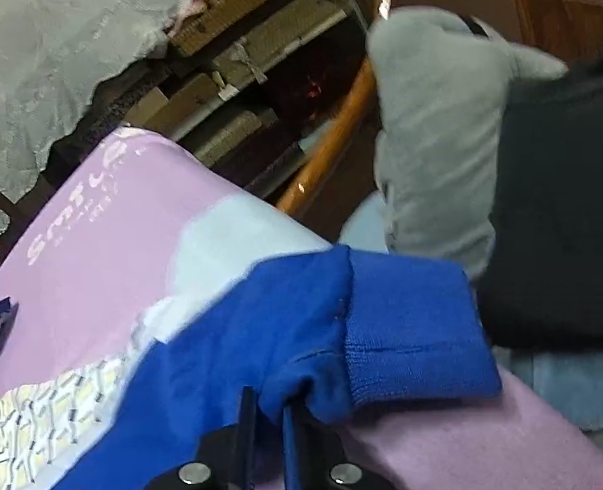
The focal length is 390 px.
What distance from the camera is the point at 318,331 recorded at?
12.8 cm

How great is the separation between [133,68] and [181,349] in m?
1.122

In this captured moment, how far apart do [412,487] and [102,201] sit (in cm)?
46.6

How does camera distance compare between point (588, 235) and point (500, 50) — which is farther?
point (500, 50)

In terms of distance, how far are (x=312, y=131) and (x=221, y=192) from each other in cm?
127.5

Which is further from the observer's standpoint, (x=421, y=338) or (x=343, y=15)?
(x=343, y=15)

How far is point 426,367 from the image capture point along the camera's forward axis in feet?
0.393

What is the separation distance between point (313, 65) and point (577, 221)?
135.7 cm

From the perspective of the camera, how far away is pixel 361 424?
12.7cm

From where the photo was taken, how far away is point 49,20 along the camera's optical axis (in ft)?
2.565

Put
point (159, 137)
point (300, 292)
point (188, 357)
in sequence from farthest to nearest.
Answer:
point (159, 137)
point (188, 357)
point (300, 292)

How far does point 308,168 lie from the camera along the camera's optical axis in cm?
48.5

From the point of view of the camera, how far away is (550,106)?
229 mm

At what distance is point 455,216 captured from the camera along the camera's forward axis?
284mm

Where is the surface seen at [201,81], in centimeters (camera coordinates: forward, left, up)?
(116.4, 31.6, 55.3)

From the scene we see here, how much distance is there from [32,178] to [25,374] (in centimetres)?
89.5

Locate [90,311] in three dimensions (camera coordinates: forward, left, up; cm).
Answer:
(28.5, 17.7, -5.1)

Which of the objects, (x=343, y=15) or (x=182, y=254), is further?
(x=343, y=15)

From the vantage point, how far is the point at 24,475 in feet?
0.616

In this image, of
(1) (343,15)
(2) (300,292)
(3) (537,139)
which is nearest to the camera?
(2) (300,292)

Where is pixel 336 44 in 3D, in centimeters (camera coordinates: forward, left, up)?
(135.3, -14.8, 79.2)

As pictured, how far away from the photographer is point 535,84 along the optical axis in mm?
254

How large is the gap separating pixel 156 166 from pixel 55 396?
0.886 feet
